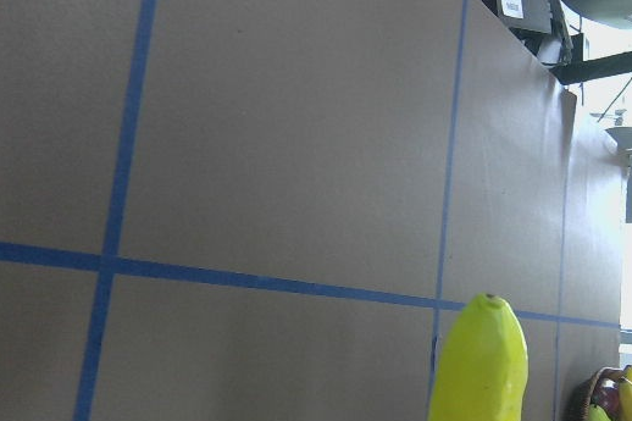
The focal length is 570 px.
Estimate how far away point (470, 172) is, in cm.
71.2
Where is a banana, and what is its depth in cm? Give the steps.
Location: (495, 358)
Edges: (431, 403), (520, 415)
Size in pixels = sqrt((520 - 431)^2 + (415 - 403)^2) = 90 px
Real size ≈ 3.7 cm
Distance from the camera = focal length * real size / size in pixels = 570 * 3.7 / 90 = 23.4 cm
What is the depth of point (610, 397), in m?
0.989
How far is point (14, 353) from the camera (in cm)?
30.4
